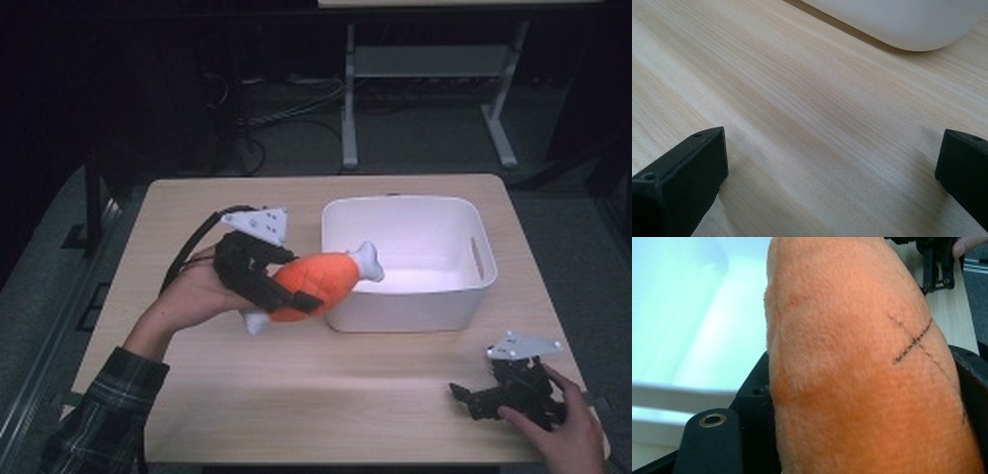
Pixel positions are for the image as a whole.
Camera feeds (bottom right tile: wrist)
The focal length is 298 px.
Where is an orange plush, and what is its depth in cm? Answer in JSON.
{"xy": [866, 383], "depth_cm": 6.2}
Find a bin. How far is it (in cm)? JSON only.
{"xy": [639, 307], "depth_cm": 29.3}
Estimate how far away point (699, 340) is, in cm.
32.8
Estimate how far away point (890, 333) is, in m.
0.065
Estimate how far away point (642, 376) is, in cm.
29.6
